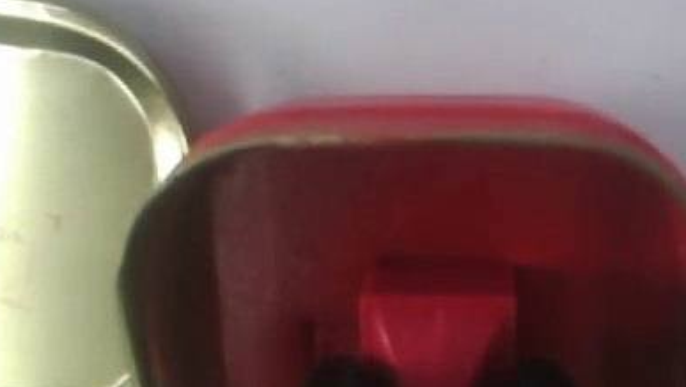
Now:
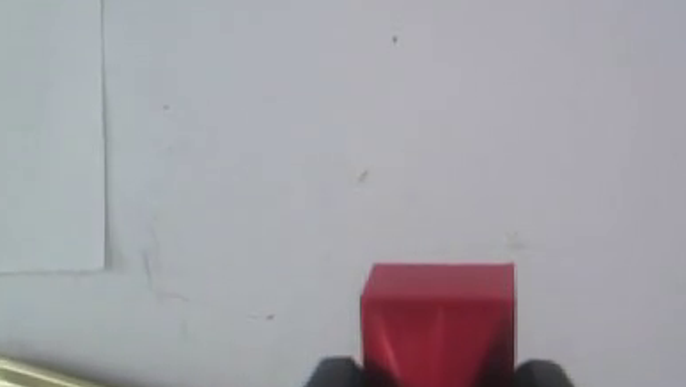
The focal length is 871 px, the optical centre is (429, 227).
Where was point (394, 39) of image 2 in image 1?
out of view
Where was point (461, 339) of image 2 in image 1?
moved
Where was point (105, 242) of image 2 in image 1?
out of view
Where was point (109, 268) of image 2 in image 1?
out of view
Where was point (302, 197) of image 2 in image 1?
out of view
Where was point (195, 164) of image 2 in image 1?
out of view
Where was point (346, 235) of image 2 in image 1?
out of view
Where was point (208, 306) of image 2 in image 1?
out of view
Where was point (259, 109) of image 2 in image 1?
out of view
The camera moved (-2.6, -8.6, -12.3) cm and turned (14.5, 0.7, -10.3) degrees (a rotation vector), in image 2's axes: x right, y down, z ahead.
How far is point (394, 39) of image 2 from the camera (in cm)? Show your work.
Match in image 1: out of view, so can't triangulate
Depth by eye ~ 28.7 cm
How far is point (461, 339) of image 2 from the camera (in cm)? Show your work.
Match in image 1: it moved, so can't triangulate
Depth by eye ~ 10.7 cm
